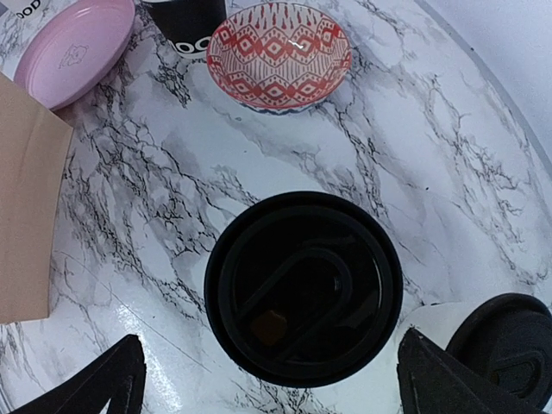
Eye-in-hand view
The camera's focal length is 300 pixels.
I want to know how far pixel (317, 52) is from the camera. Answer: ~25.0 centimeters
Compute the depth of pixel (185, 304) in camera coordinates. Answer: ~23.1 centimeters
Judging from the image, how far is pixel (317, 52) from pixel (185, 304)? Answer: ~25.2 centimeters
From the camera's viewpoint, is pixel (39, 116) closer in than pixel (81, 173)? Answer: Yes
